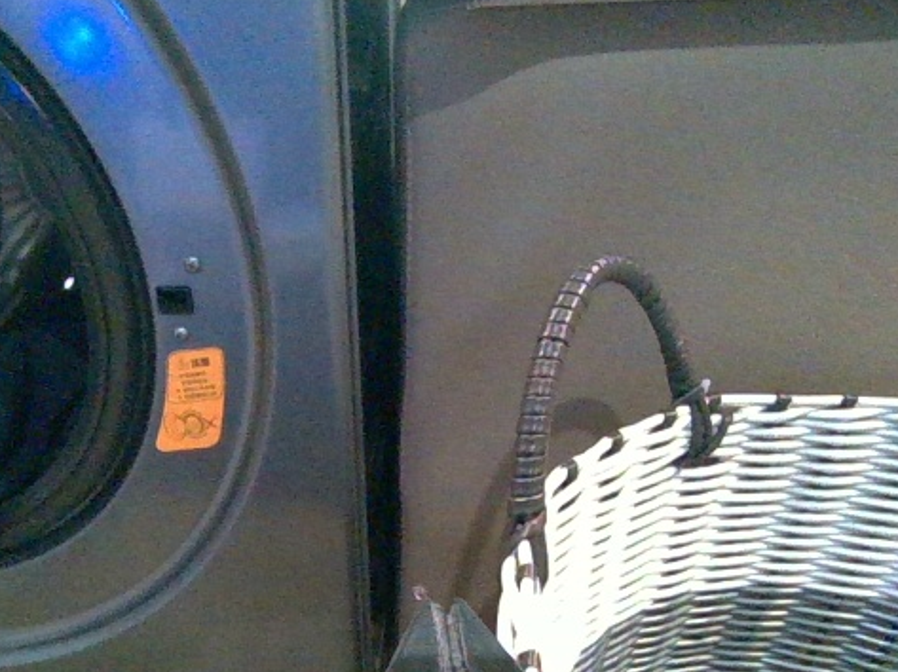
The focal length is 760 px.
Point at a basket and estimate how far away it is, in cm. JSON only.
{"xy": [733, 602], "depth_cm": 44.4}
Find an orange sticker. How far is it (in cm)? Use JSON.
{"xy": [194, 412], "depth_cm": 42.1}
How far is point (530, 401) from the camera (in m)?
0.269
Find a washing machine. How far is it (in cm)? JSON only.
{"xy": [97, 166], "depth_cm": 35.5}
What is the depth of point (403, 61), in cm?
34.5
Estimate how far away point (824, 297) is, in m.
0.376
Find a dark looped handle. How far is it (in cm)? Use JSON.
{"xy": [526, 502], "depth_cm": 26.4}
